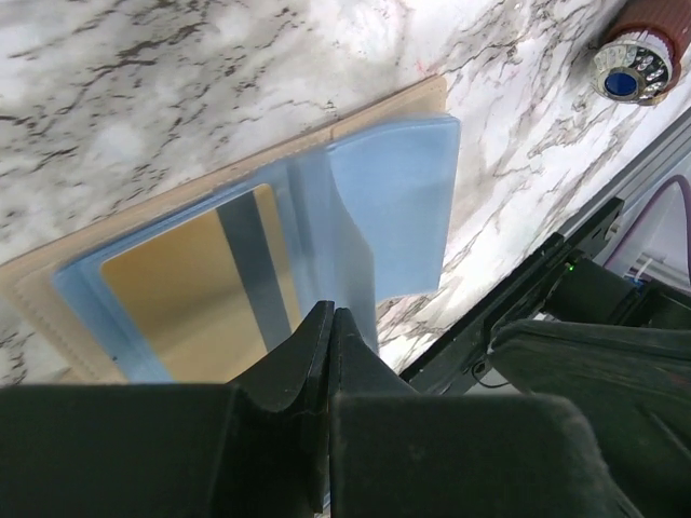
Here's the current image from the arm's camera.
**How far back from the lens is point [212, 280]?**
About 142 millimetres

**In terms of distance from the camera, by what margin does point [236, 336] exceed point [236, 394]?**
About 127 millimetres

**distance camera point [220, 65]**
About 110 millimetres

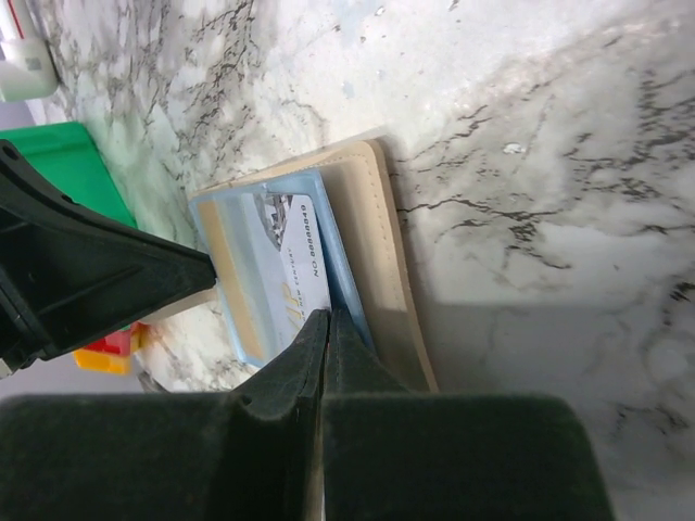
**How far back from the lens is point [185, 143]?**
About 220 millimetres

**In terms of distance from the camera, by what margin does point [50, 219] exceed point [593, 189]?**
About 111 millimetres

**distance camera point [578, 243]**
About 84 millimetres

